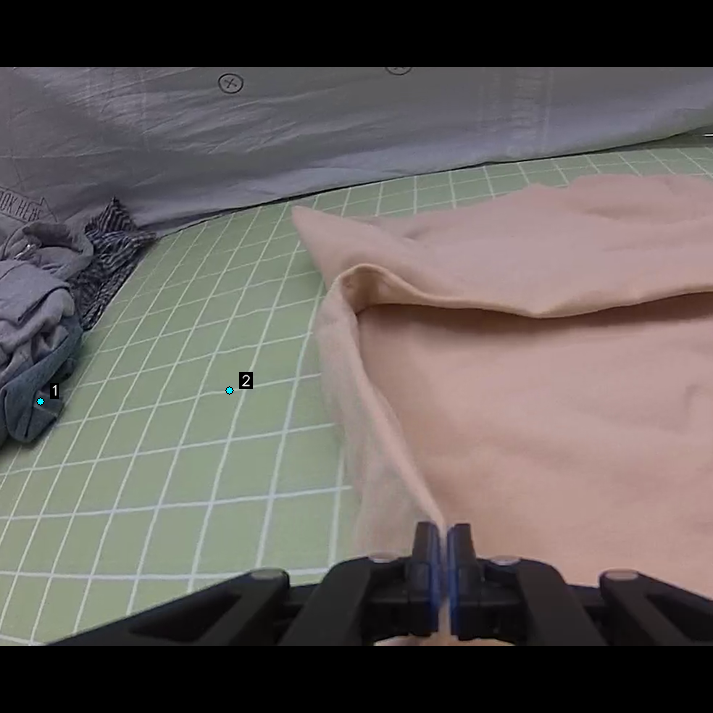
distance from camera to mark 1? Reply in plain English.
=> Estimated at 0.402 m.
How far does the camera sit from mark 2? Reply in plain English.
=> 0.372 m.
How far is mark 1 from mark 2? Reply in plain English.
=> 0.184 m
